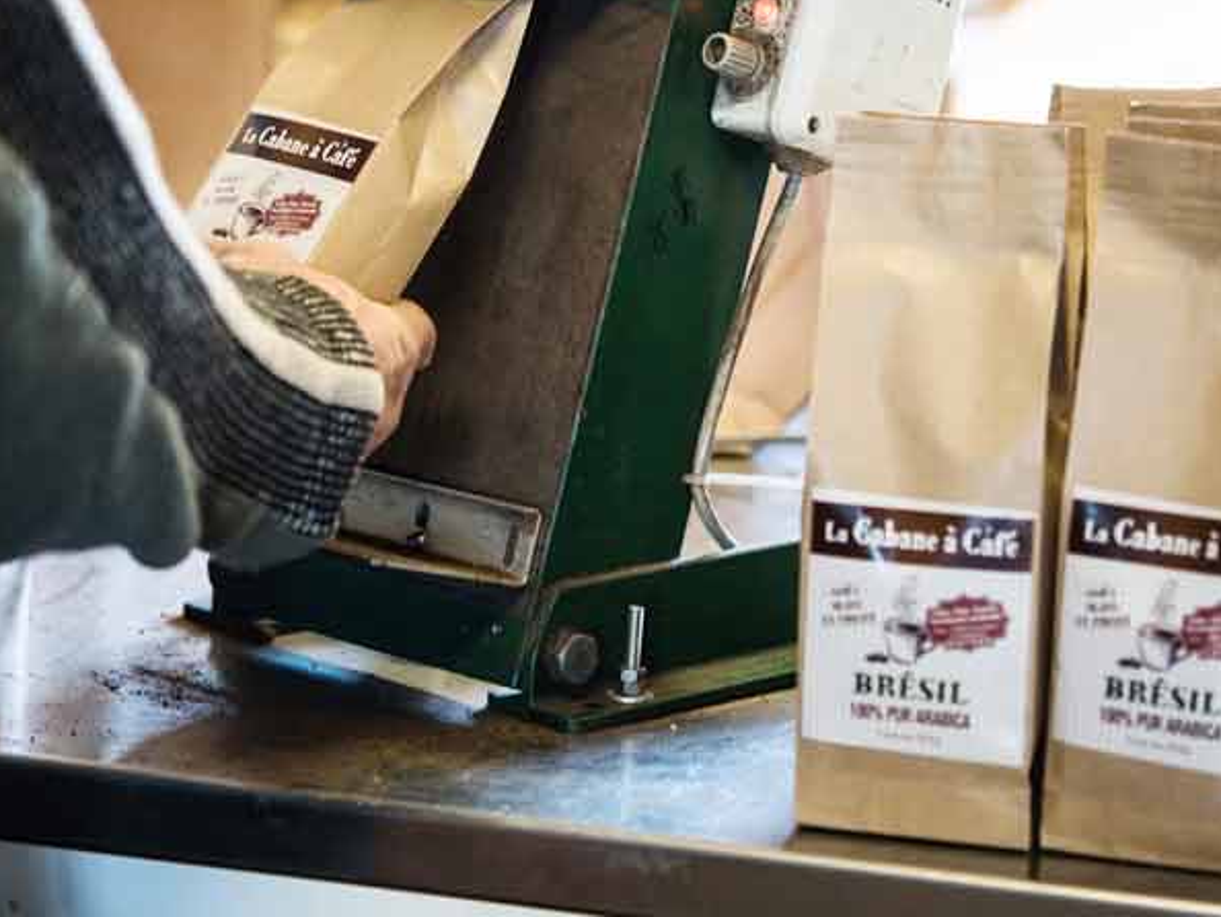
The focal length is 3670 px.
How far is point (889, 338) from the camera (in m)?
1.334
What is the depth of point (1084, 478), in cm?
131.7
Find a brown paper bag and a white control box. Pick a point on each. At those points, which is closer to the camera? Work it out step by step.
Brown paper bag: at (1195, 510), depth: about 130.6 cm
White control box: at (847, 1), depth: about 147.4 cm
Comparison: 130.6 < 147.4
Closer to the camera: brown paper bag
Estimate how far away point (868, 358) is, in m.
1.335
